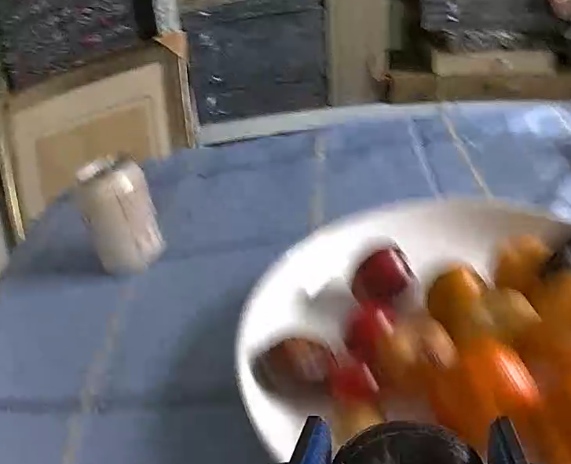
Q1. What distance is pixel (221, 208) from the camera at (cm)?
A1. About 48.2 cm.

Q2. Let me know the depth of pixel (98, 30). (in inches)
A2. 51.7 in from the camera.

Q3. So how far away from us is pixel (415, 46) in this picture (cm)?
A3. Roughly 134.0 cm from the viewpoint.

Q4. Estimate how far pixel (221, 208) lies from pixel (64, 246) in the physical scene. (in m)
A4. About 0.177 m.

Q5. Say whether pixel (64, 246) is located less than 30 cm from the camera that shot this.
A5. No

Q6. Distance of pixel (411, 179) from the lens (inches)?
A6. Roughly 18.3 in from the viewpoint.

